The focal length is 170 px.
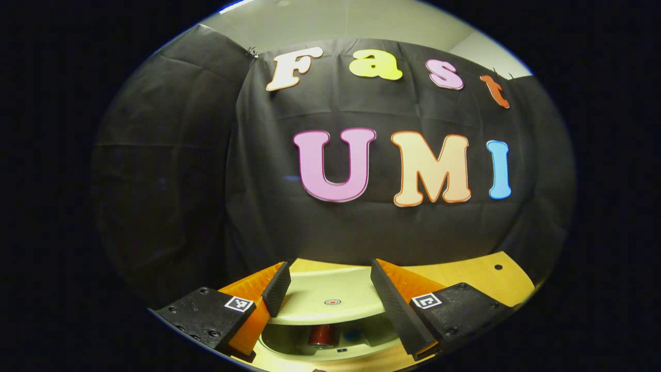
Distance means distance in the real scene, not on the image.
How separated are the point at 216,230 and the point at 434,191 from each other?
36.10 inches

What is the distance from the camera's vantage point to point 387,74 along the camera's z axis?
52.0 cm

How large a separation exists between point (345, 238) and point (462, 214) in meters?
0.514

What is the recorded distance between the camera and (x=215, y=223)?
0.581 m

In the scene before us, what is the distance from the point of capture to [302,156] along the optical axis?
1.988 ft

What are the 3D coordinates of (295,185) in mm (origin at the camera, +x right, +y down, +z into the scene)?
(-136, -13, 630)

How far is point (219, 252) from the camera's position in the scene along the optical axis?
1.912 feet

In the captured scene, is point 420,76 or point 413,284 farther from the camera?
point 420,76

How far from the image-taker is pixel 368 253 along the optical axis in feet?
2.031

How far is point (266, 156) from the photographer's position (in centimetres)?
65.1

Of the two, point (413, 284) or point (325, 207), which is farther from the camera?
point (325, 207)

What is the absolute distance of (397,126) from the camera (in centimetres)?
53.4

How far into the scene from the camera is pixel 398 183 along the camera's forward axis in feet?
1.823

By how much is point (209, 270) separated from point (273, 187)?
52.7cm

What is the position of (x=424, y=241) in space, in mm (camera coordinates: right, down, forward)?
(387, 244, 570)

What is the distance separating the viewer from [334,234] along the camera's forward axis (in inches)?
24.73

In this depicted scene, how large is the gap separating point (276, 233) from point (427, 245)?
26.03 inches

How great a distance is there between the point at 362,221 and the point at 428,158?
36.6 centimetres

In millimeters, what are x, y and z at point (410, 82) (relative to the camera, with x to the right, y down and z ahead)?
(343, -513, 505)

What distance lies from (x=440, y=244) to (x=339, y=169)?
56.8cm

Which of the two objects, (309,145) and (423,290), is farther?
(309,145)
